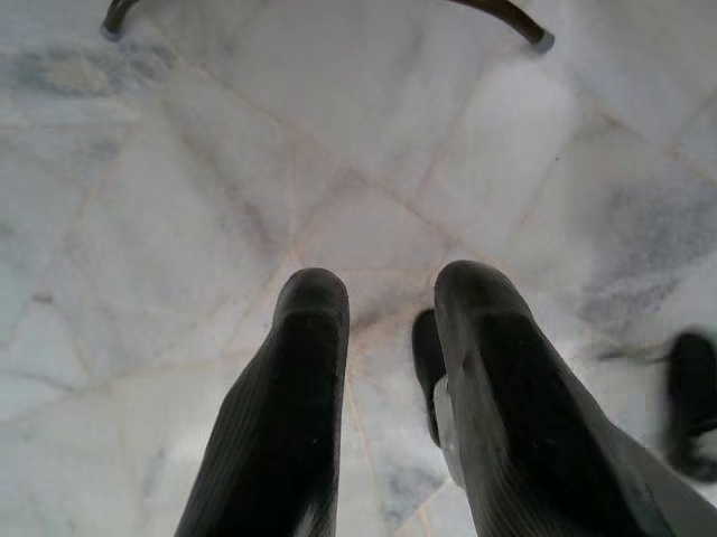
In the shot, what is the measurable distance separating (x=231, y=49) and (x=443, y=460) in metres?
0.676

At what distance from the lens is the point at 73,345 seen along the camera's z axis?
27.74 inches

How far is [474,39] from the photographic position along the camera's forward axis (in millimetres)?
642

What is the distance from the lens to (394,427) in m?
0.654

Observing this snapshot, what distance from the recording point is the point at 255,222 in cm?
67.1

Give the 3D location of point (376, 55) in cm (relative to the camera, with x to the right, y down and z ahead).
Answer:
(2.0, -30.7, 65.6)

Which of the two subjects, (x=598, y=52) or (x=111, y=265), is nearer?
(x=598, y=52)

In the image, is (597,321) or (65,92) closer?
(597,321)

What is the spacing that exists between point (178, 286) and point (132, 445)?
10.16 inches

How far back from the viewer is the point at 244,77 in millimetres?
672

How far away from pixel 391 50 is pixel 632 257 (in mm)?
445

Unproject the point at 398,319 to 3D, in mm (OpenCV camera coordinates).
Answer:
(50, 74, 653)

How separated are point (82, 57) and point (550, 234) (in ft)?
2.465

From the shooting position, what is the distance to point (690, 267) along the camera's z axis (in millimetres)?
613

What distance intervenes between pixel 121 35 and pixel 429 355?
0.669 metres

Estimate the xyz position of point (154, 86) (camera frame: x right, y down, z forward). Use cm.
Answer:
(-31.7, -27.5, 68.7)

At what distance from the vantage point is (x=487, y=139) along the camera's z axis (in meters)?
0.641

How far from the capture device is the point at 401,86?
65.3cm

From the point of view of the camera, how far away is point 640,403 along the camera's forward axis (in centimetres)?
62.0

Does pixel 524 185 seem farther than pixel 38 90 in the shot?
No

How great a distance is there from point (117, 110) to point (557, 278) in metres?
0.697
